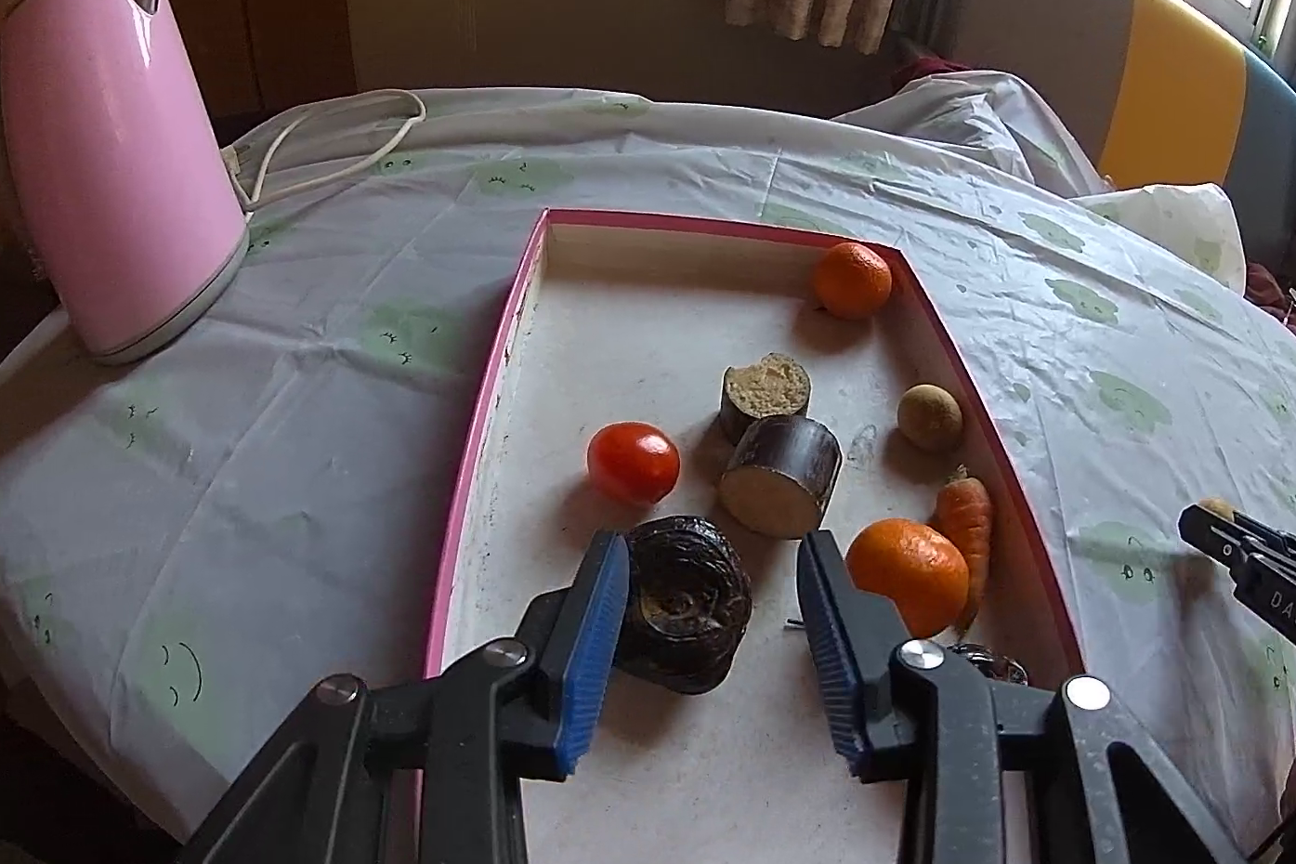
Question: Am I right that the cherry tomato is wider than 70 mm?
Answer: nope

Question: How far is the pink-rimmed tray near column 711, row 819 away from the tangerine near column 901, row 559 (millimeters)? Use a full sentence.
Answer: Between the pink-rimmed tray near column 711, row 819 and the tangerine near column 901, row 559, the distance is 93 mm.

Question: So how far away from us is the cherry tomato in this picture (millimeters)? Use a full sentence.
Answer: From the viewpoint of this photo, the cherry tomato is 177 mm away.

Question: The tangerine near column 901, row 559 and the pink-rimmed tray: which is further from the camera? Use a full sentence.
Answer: Comparing how far the tangerine near column 901, row 559 and the pink-rimmed tray are from the camera, the farther is the tangerine.

